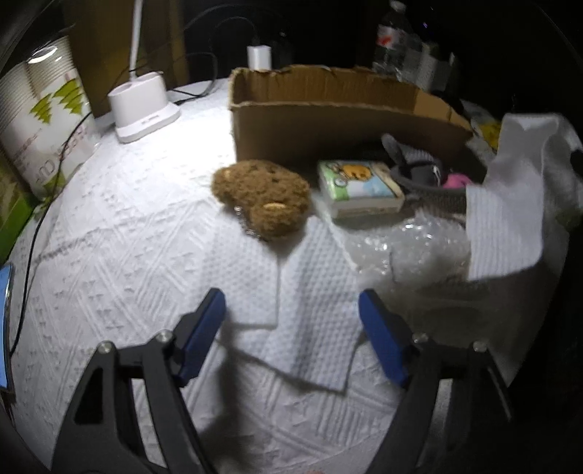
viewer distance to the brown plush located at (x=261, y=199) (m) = 0.140
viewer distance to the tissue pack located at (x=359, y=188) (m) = 0.157
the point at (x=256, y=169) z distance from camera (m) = 0.154
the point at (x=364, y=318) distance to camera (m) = 0.103
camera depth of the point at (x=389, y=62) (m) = 0.326
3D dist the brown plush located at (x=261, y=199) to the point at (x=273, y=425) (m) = 0.137
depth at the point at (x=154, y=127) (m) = 0.245
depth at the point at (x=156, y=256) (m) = 0.143
